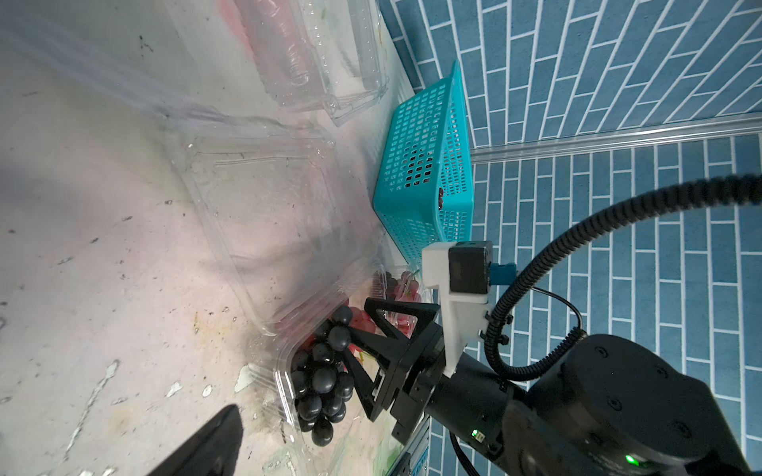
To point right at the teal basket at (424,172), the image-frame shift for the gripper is up.
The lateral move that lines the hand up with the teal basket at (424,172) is sixty-six millimetres to the right.
